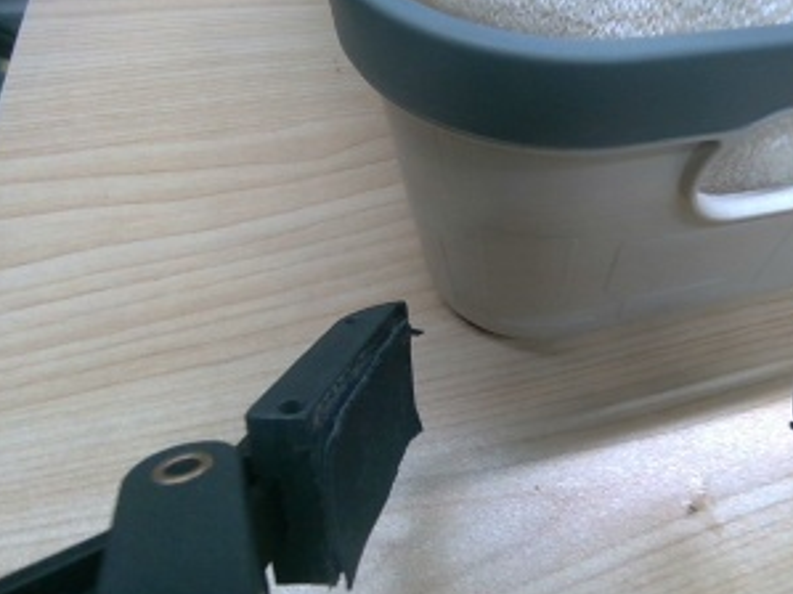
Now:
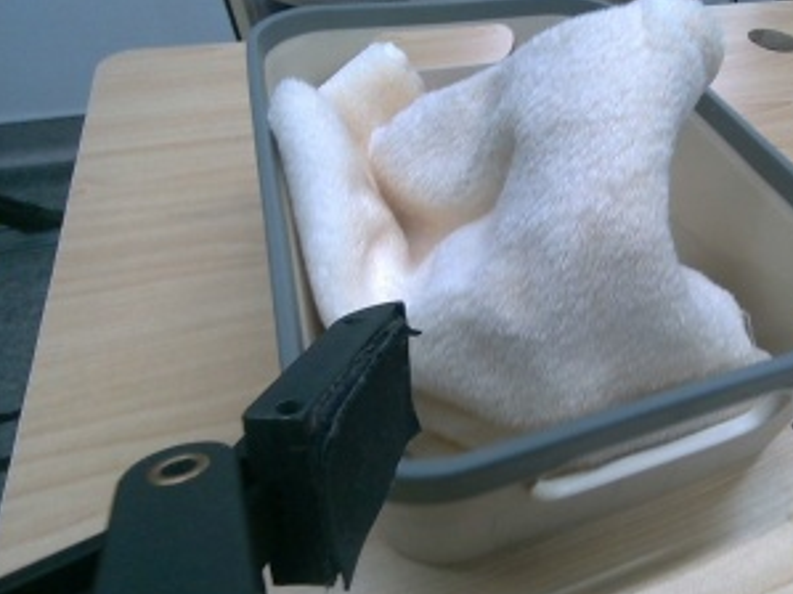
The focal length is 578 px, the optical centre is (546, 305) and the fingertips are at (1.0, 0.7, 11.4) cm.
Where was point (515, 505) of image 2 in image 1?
[655, 229]
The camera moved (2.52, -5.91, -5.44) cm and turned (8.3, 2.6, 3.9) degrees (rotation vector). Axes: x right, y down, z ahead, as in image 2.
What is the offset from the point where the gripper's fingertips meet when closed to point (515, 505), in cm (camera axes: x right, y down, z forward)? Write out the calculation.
Same point in image 1: (655, 229)
Lens distortion: small
With the camera's turn undone = (655, 229) rotated by (-8.3, -2.6, -3.9) degrees = (625, 307)
Disparity in y = 307 − 505 = -198 px
Pixels from centre = 307 − 305 = 2 px
Depth = (focal length × move down − pixels from centre × move ahead) / disparity = (578 × (-5.91) − 2 × (-5.44)) / (-198) = (-3415.98 − (-10.88)) / (-198) = -3405.1 / (-198) = 17.2 cm
Right of the camera = (x − centre x) × depth / focal length = (515 − 546) × 17.2 / 578 = -0.9 cm
Down from the camera = (y − centre y) × depth / focal length = (505 − 305) × 17.2 / 578 = 6.0 cm
From the fingertips = (right, down, depth) − fingertips = (-0.9, 6.0, 17.2) − (1.0, 0.7, 11.4) = (-1.9, 5.3, 5.8) cm
Between the fingers? no
